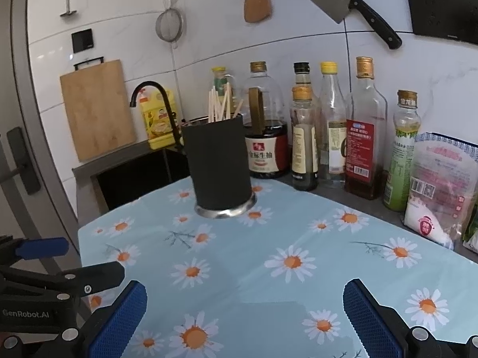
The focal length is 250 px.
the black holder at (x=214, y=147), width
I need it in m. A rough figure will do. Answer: Something like 0.10 metres.
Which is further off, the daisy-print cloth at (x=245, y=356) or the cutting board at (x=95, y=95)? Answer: My answer is the cutting board.
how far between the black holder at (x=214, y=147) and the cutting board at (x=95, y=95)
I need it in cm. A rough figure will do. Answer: It's about 72 centimetres.
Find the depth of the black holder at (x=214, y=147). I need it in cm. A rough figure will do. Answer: The depth is 37 centimetres.
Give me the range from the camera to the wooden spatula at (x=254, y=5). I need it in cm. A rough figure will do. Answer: Roughly 45 centimetres from the viewpoint.
